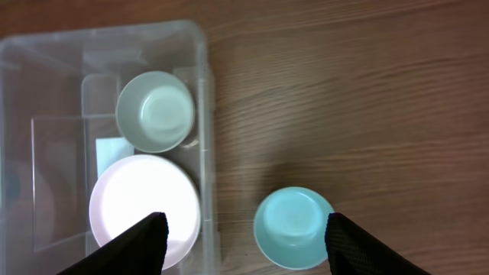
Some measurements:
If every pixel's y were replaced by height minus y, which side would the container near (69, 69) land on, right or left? left
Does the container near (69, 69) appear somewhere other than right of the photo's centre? yes
